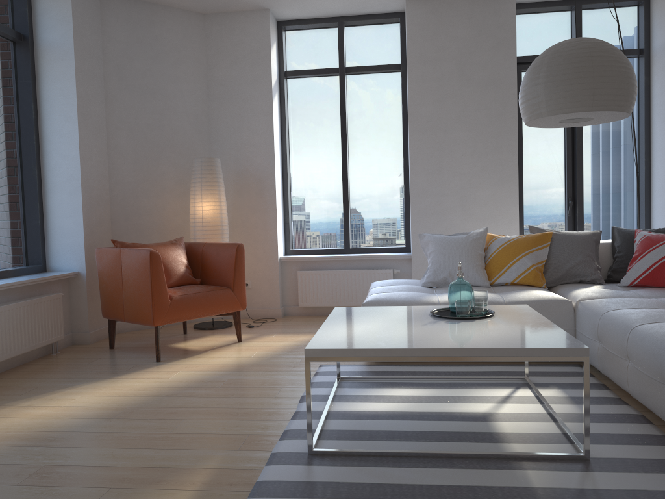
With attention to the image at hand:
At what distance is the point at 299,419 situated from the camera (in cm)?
274

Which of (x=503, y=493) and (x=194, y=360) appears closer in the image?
(x=503, y=493)

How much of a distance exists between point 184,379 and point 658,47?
16.6 ft

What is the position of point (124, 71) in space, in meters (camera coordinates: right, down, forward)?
(-1.86, -1.60, 5.16)

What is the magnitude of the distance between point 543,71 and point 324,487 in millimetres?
2316

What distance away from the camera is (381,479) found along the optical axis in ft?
6.85

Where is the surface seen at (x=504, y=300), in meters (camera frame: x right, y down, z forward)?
(1.10, 0.33, 3.68)

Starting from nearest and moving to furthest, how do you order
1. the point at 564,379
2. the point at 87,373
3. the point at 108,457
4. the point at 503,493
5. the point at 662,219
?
the point at 503,493 → the point at 108,457 → the point at 564,379 → the point at 87,373 → the point at 662,219

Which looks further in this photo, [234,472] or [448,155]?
[448,155]

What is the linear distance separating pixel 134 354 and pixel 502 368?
2638 mm

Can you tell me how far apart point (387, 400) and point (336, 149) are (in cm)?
354

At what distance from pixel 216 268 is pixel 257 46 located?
233 cm

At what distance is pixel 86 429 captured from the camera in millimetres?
2736

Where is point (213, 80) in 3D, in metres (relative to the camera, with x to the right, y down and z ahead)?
(-1.17, -1.65, 5.64)

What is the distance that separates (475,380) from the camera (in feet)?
10.8

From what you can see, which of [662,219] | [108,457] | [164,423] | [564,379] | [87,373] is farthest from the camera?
[662,219]

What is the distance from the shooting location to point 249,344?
4.54 m

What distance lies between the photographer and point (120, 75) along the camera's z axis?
5137 mm

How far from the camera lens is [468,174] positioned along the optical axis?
541 centimetres

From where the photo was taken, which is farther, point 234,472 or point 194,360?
point 194,360

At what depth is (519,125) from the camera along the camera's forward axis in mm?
5728

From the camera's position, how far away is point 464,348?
7.30ft

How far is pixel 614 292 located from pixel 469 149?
2.15 meters
